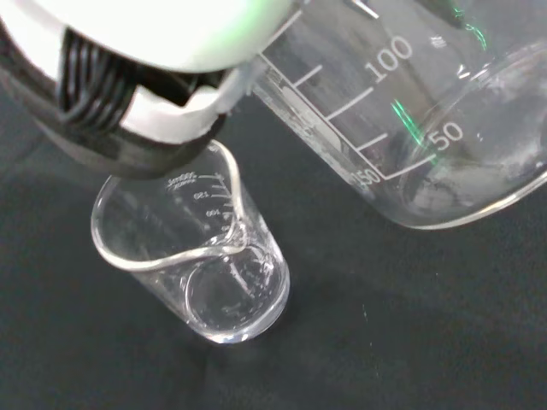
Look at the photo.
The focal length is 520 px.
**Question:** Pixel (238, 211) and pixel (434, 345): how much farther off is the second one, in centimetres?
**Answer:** 3.8 centimeters

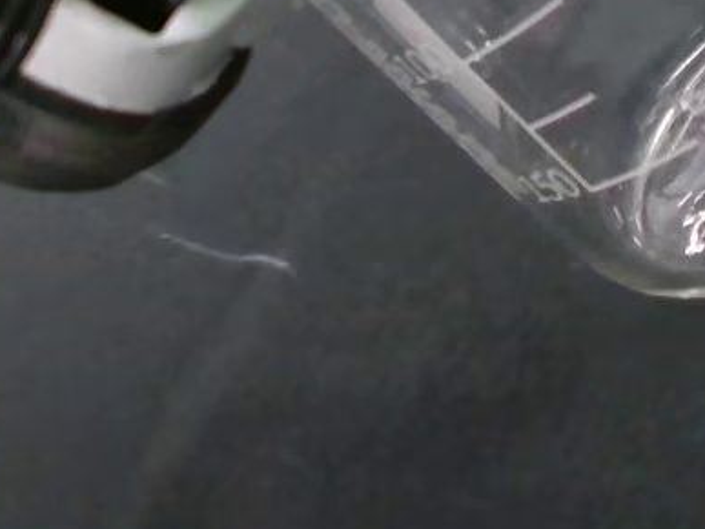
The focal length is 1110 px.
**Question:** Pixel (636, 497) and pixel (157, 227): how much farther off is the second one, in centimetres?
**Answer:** 14.1 centimeters

